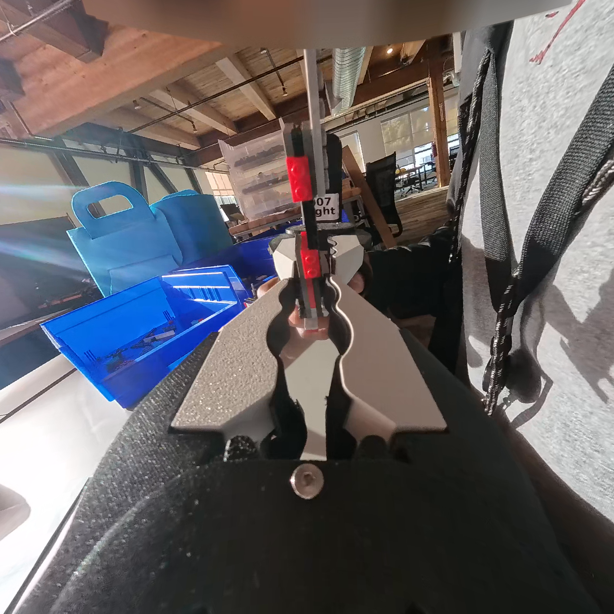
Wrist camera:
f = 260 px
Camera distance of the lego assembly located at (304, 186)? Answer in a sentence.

The scene depth at the lego assembly located at (304, 186) is 10.8 cm.

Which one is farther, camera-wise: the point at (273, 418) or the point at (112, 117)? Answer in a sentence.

For the point at (273, 418) versus the point at (112, 117), the deeper object is the point at (112, 117).

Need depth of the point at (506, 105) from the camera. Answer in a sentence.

The distance from the camera to the point at (506, 105) is 15.9 cm.

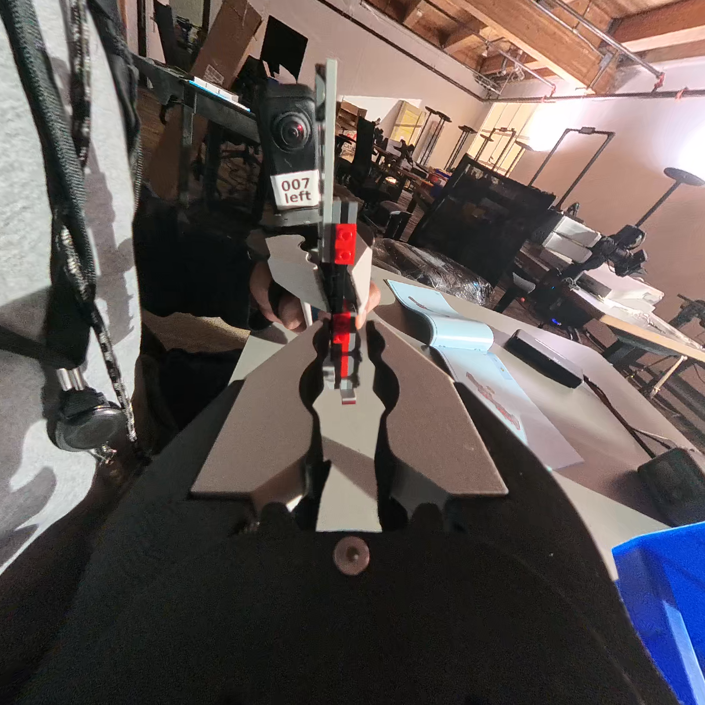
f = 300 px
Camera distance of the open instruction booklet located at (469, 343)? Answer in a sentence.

The scene depth at the open instruction booklet located at (469, 343) is 45.7 cm.

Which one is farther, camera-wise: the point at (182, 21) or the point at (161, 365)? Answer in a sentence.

For the point at (182, 21) versus the point at (161, 365), the deeper object is the point at (182, 21).

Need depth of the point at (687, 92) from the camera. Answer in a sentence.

The distance from the camera to the point at (687, 92) is 348.2 cm.

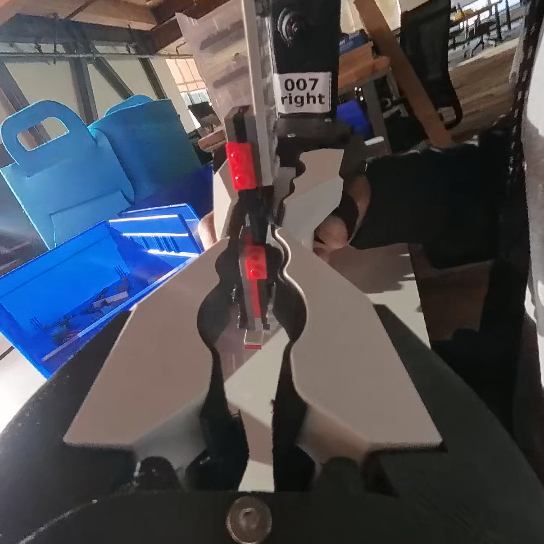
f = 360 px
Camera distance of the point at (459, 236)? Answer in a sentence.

The scene depth at the point at (459, 236) is 33.9 cm.

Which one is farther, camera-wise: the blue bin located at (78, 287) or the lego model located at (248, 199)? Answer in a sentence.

For the blue bin located at (78, 287) versus the lego model located at (248, 199), the deeper object is the blue bin.

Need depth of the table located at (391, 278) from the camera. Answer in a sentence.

The distance from the camera to the table located at (391, 278) is 33.1 cm.

